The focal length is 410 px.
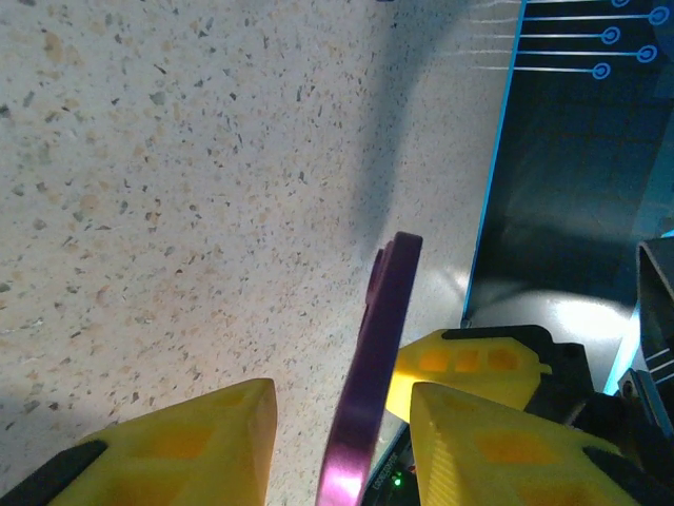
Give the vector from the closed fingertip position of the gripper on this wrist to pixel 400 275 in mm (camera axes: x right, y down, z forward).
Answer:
(14, -29, 5)

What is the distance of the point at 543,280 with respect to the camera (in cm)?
57.2

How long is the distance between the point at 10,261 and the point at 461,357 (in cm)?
13.8

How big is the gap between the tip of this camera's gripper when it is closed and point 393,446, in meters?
0.38

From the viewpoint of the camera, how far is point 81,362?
0.352 feet

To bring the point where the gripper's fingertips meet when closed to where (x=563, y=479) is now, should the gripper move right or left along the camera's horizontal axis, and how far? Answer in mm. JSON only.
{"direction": "right", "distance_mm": 30}

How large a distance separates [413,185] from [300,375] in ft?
0.50

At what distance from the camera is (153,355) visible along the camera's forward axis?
0.13 meters

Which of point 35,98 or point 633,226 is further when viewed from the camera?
point 633,226

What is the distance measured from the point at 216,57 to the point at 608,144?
0.52m

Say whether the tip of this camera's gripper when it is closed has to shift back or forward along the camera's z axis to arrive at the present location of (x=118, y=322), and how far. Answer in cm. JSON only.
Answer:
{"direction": "forward", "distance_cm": 2.1}

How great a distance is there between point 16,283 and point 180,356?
0.06m

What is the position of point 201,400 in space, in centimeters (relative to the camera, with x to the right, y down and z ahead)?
(-2.6, 2.8, 7.9)

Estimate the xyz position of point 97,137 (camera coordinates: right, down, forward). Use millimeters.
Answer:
(-57, -27, 97)

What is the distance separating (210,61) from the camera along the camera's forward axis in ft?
0.39

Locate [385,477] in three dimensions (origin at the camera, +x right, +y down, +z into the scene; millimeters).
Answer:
(47, 217, 393)

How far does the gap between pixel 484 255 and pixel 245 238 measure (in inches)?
20.41

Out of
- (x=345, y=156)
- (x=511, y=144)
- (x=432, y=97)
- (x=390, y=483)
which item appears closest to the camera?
(x=345, y=156)

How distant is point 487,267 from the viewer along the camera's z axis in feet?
1.99

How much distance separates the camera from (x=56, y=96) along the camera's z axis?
0.287ft

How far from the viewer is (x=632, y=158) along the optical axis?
48.3 cm

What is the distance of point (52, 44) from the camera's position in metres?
0.09

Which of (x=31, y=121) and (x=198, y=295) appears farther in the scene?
(x=198, y=295)

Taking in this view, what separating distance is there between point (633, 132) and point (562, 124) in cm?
7.5

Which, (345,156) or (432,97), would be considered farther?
(432,97)

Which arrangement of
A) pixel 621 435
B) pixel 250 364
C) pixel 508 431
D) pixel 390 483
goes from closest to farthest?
1. pixel 508 431
2. pixel 621 435
3. pixel 250 364
4. pixel 390 483

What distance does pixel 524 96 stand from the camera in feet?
1.71
